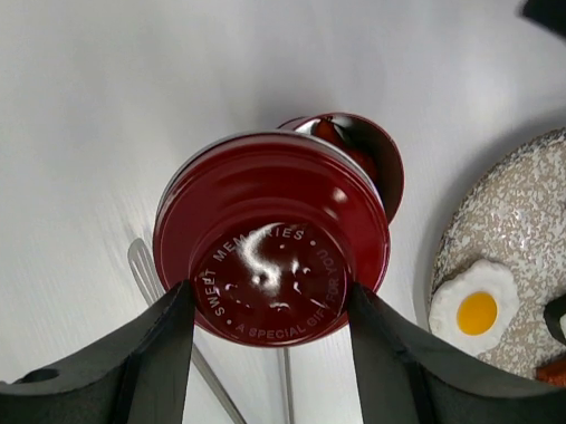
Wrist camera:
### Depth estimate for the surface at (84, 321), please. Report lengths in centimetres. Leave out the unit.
35.4

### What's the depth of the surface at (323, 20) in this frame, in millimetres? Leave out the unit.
334

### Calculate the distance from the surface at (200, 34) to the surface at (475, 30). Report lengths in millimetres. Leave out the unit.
213

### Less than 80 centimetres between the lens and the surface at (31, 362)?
yes

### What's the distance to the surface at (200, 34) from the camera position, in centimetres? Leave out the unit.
32.6

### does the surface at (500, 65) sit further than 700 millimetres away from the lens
no

